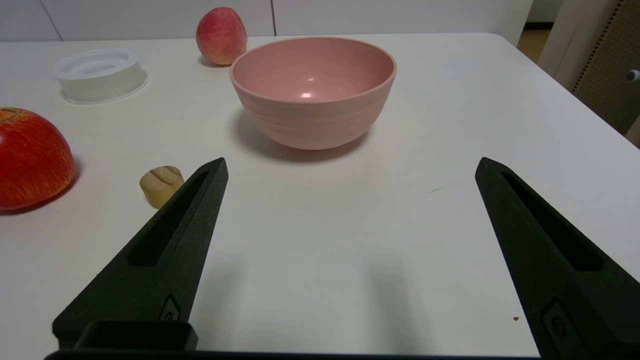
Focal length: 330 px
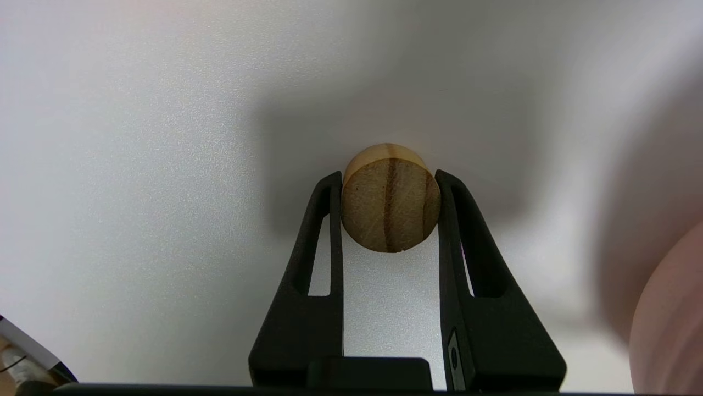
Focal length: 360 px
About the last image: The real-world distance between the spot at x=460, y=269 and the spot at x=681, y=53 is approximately 11.5 centimeters.
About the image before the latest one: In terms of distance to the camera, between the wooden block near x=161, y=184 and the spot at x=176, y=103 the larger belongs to the spot at x=176, y=103.
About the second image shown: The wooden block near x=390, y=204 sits 10.7 centimeters from the camera.
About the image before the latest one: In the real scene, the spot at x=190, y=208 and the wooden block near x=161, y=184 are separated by 19.0 centimeters, point to point.
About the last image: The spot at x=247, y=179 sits 12.9 centimeters from the camera.
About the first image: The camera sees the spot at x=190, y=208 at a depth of 9.0 centimeters.
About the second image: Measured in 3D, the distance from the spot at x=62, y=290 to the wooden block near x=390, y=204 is 13.6 centimeters.
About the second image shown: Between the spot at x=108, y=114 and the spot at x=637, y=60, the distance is 18.1 centimeters.
